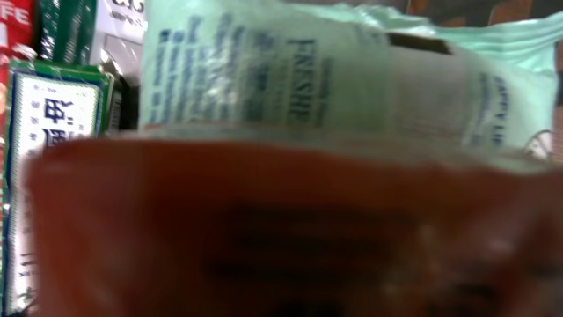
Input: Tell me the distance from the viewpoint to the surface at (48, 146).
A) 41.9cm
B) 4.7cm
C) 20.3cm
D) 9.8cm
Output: D
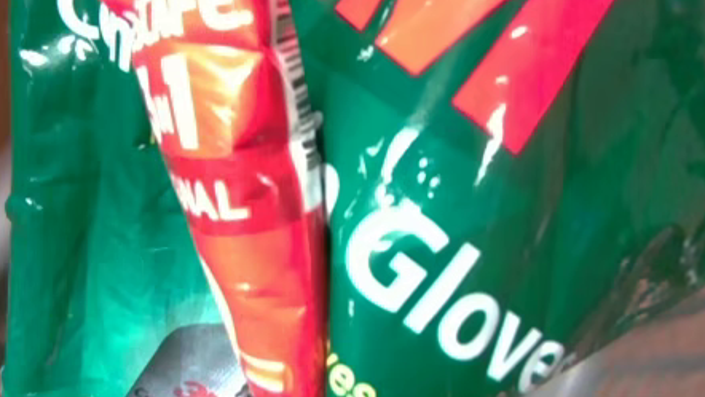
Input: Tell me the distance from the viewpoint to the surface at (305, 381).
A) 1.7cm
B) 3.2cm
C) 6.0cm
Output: C
